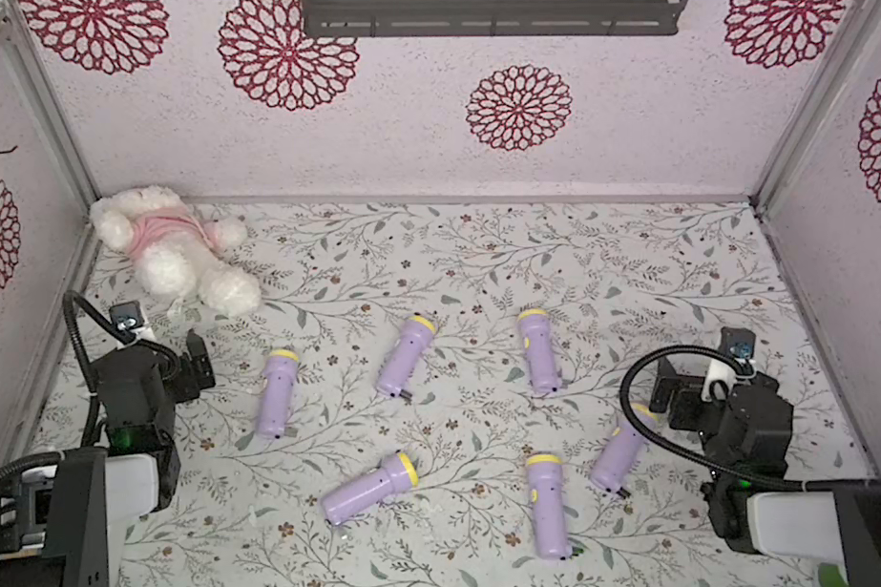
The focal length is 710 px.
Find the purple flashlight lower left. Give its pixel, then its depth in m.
(402, 473), 0.886 m
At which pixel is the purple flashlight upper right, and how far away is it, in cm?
(534, 325), 104.5 cm
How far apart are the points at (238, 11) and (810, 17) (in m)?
0.818
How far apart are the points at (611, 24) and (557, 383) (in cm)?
47.6
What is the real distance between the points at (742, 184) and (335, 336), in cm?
78.1
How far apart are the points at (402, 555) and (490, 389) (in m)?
0.258
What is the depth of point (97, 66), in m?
1.073
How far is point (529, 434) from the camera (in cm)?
96.3
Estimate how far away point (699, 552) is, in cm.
85.9
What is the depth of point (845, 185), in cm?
106.8
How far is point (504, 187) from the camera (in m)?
1.265
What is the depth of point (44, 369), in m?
1.066
